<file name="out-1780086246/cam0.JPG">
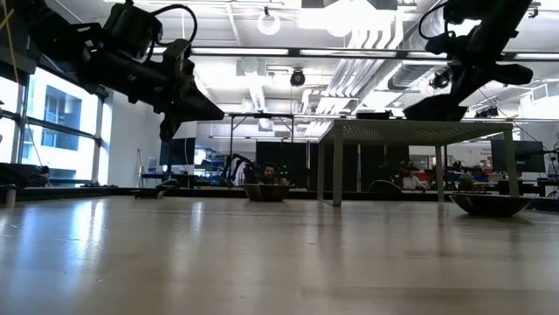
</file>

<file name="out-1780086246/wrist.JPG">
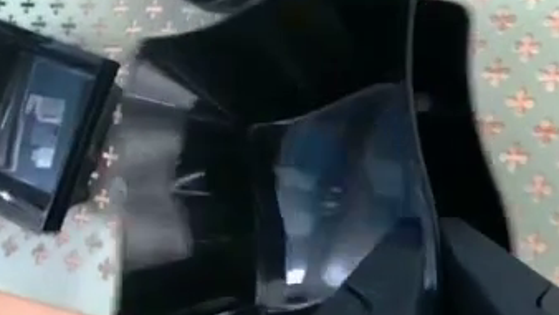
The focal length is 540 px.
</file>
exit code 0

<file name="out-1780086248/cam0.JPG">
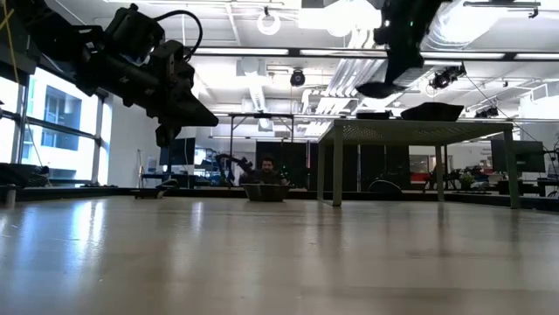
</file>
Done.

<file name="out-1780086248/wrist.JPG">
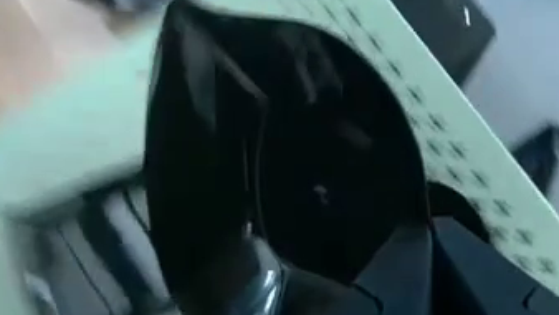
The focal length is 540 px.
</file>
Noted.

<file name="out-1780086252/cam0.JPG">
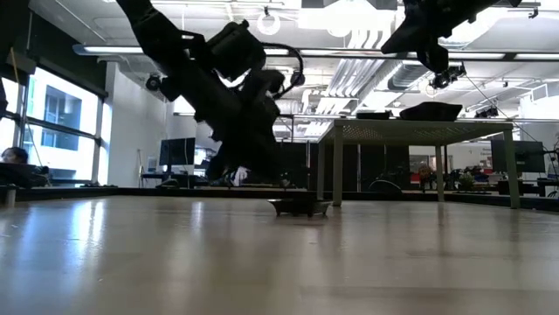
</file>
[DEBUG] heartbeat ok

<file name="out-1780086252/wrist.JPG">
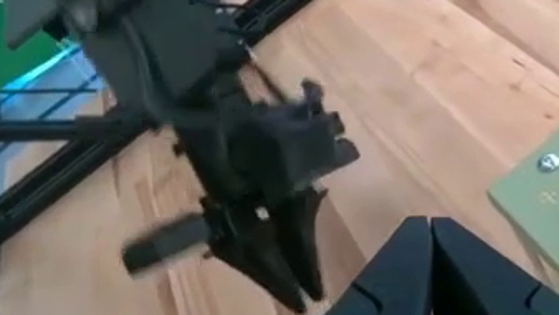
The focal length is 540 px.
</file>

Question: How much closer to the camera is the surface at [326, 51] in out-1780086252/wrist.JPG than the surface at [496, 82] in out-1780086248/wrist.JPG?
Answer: 61.6 cm.

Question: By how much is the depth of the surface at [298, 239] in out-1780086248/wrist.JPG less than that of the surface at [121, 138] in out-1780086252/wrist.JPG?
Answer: 61.2 cm.

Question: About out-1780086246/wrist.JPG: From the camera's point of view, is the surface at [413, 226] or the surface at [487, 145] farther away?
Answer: The surface at [487, 145].

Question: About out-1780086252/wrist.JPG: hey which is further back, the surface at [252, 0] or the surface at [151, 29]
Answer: The surface at [252, 0].

